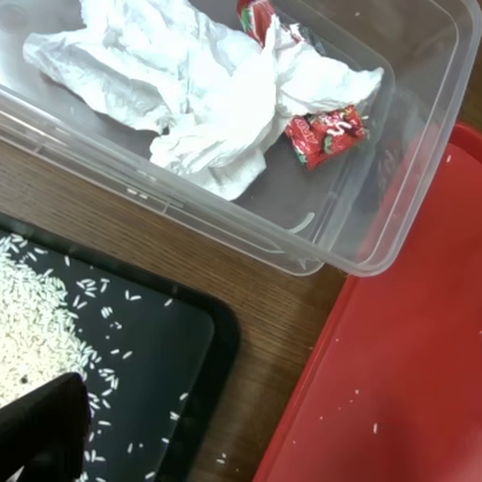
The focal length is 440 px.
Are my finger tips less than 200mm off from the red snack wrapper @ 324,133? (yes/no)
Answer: No
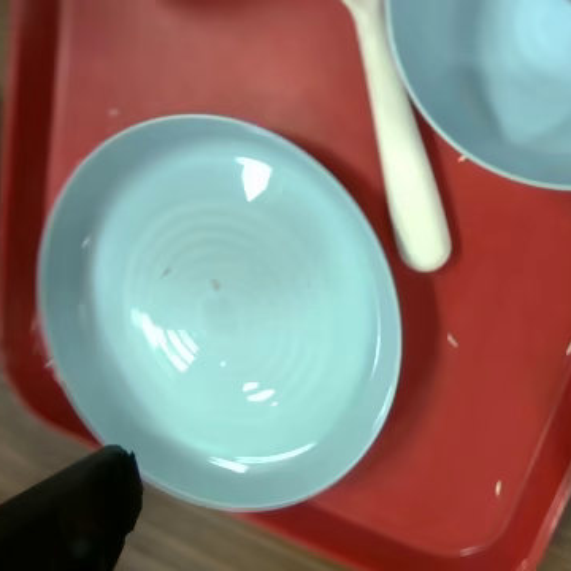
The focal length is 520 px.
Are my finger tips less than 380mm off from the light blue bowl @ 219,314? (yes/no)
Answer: Yes
